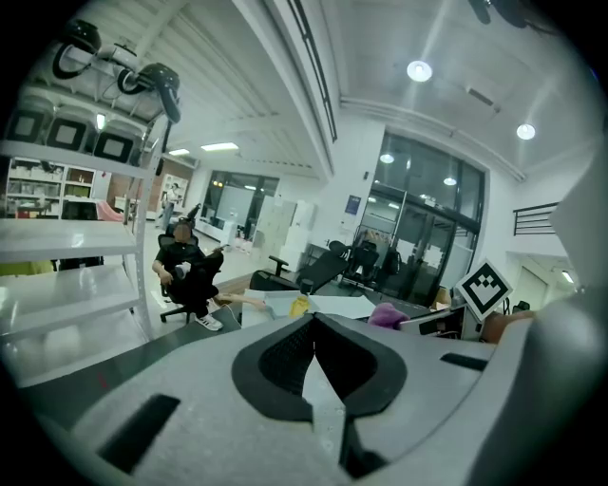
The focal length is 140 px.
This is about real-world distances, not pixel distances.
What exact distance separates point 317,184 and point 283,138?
144.4cm

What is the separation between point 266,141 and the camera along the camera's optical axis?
2636mm

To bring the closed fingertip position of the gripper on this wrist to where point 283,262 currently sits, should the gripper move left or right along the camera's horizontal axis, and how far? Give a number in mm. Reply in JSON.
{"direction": "left", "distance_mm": 313}

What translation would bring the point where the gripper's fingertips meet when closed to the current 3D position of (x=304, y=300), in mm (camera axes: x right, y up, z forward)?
(-24, -103, 267)

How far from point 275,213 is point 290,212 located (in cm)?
36.7

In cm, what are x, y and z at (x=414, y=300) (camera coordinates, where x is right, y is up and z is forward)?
(275.4, -151.7, 318.6)

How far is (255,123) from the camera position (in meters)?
1.85

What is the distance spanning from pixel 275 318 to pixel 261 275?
39.19 inches

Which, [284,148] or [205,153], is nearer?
[284,148]

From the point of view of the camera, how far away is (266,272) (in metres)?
1.49

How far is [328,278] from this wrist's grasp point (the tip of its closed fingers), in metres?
1.18

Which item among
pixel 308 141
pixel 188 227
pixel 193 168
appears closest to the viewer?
pixel 188 227

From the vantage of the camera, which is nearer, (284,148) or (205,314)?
(205,314)

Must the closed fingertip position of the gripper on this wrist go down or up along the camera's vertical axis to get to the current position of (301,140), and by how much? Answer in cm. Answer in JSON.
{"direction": "up", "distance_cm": 162.8}

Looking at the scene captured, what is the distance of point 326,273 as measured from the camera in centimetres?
132.8

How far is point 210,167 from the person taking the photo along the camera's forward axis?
4225 mm

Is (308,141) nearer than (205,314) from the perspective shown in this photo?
No

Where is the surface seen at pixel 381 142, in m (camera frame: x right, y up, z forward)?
(1.878, 2.674, 3.141)

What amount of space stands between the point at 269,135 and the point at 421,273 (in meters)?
4.74

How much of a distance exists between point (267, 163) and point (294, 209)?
1.88m

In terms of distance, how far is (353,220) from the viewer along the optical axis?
334.6cm

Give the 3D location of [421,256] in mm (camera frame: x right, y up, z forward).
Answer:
(2844, -346, 3168)

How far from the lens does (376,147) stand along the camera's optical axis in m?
3.18

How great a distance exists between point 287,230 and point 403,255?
9.667 feet

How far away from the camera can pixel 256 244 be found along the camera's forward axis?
11.153 feet

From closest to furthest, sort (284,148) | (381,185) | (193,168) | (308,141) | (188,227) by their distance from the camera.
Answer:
(188,227), (308,141), (284,148), (381,185), (193,168)

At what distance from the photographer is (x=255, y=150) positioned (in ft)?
10.32
